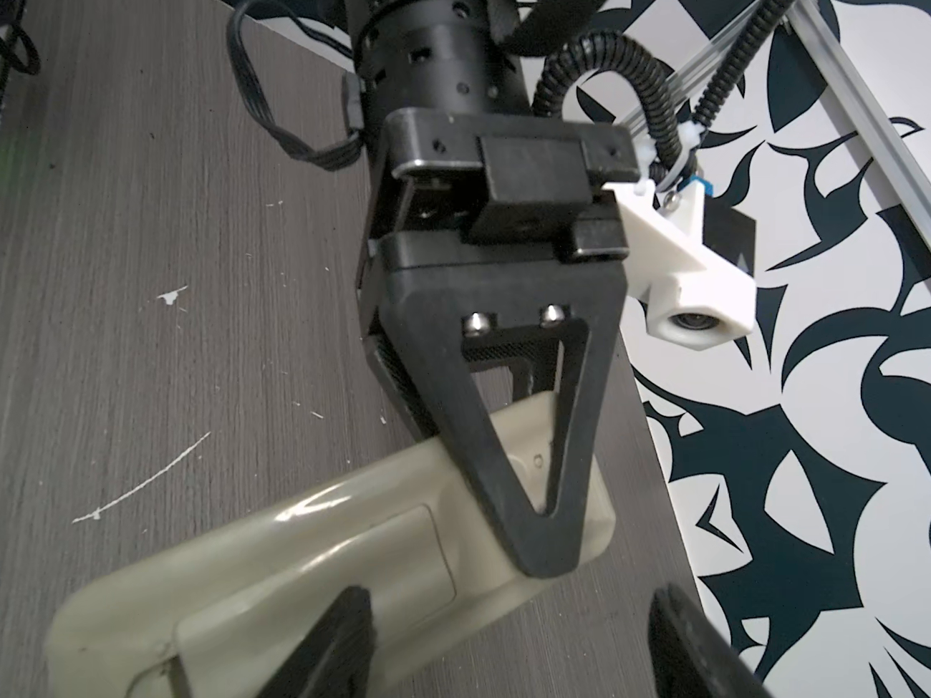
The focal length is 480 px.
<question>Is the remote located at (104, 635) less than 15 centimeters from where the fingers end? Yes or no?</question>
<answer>yes</answer>
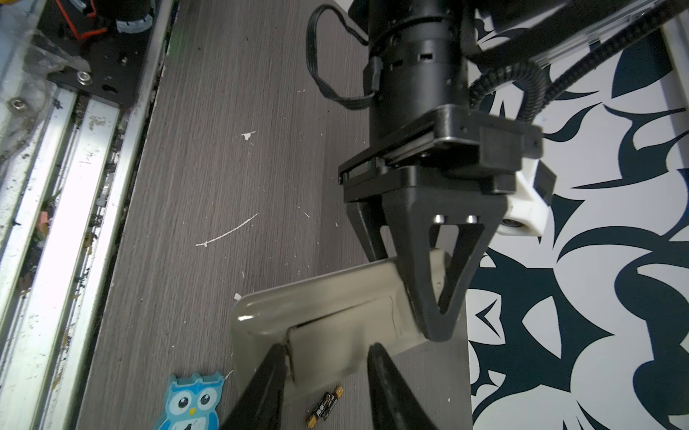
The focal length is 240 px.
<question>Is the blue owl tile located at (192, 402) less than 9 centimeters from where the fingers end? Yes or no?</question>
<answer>no</answer>
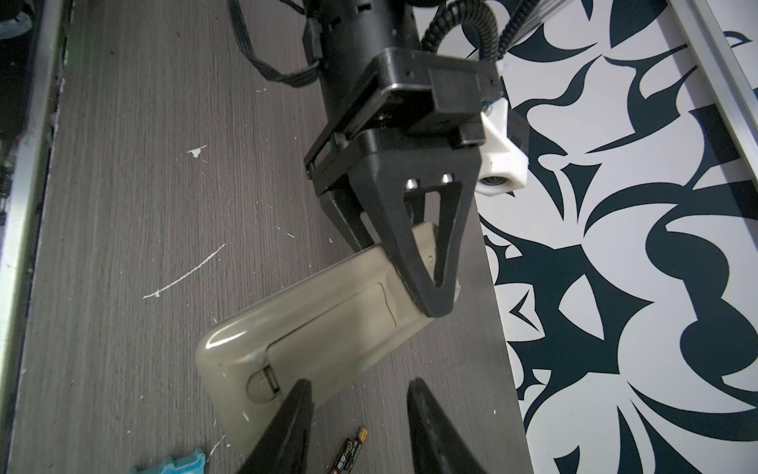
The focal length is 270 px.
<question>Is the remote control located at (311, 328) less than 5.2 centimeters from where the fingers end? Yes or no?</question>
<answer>yes</answer>
